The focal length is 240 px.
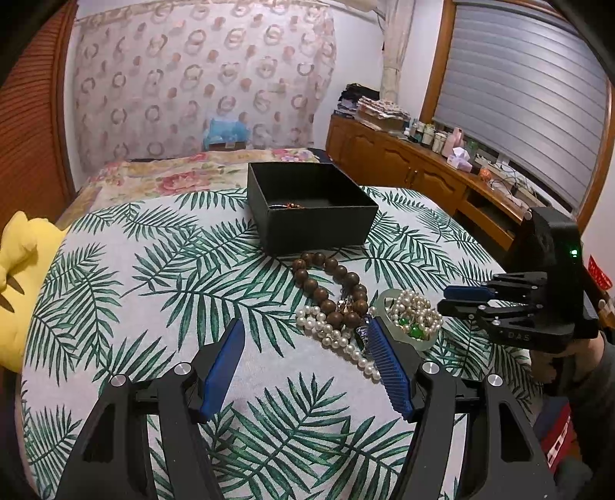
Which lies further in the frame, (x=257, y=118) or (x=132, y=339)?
(x=257, y=118)

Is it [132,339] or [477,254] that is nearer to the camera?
[132,339]

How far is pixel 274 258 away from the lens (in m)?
0.248

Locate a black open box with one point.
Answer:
(308, 207)

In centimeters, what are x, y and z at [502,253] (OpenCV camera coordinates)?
(100.2, -4.4, 91.0)

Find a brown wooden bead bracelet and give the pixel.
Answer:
(331,288)

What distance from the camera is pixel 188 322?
0.174 meters

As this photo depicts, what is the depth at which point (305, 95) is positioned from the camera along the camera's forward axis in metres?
1.719

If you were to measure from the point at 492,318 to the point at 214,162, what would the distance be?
1.327m

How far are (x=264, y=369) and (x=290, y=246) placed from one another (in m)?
0.131

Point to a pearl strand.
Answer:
(338, 342)

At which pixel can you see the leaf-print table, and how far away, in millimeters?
[154,269], 204 millimeters

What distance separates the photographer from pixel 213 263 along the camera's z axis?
227 mm

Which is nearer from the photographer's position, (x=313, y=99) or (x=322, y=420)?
(x=322, y=420)

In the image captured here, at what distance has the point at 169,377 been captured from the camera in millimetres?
66

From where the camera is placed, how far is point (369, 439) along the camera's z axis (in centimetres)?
12.9

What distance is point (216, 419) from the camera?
0.407ft

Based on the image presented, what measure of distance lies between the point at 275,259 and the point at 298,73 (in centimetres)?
208.0

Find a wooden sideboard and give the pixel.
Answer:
(423, 165)

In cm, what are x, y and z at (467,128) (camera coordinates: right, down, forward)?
(119.1, -98.9, 124.1)

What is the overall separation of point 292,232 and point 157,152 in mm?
2019

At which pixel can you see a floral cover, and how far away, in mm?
(192,173), 1029 mm

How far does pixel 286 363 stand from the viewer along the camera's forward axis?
0.547ft
